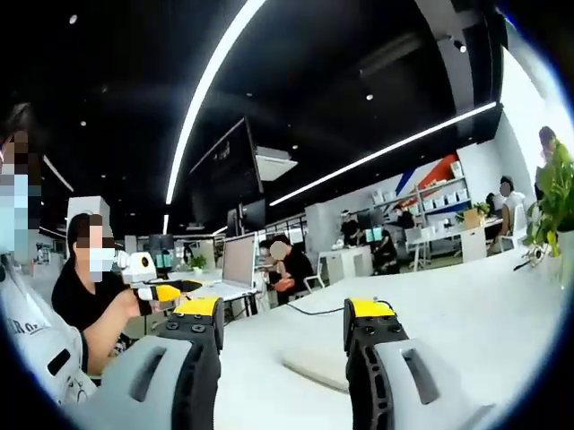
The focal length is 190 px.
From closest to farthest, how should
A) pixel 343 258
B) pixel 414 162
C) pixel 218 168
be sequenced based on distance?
pixel 218 168
pixel 343 258
pixel 414 162

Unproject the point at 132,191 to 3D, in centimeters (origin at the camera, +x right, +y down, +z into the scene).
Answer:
(-382.2, -58.5, 358.5)

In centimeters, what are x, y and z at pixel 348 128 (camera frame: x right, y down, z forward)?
(115.1, -155.7, 303.4)

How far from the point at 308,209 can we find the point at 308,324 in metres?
5.437

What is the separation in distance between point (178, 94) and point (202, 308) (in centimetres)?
270.0

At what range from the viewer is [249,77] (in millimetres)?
1882

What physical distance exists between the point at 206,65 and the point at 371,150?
11.699ft

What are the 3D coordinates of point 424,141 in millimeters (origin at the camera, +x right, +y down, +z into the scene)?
(3450, -1815, 3460)

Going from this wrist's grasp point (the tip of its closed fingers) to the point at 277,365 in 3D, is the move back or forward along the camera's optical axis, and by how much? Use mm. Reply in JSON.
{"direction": "forward", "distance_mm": 203}

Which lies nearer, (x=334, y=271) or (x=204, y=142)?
(x=204, y=142)

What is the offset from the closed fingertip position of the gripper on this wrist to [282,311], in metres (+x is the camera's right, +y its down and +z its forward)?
(-0.019, 0.369, 0.625)

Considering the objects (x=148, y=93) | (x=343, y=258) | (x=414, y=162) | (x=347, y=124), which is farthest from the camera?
(x=414, y=162)

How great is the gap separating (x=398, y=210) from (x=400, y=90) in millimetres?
3212

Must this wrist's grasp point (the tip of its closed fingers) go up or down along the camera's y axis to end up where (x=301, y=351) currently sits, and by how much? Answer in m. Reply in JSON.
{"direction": "down", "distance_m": 0.294}

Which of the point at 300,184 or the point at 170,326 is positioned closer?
the point at 170,326

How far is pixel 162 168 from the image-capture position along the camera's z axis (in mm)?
3175

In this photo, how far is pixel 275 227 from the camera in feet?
20.073

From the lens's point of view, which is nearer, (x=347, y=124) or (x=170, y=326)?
(x=170, y=326)

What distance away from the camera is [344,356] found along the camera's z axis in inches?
12.67

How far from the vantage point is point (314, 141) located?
10.929ft

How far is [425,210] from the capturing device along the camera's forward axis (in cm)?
378.2

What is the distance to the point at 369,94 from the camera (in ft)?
7.034

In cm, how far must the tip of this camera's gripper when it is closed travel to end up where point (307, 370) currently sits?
32.6

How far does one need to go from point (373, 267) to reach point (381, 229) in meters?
0.866

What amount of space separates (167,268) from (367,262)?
14.195 feet

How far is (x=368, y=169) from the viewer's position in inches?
185.34

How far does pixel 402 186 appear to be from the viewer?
4.464m
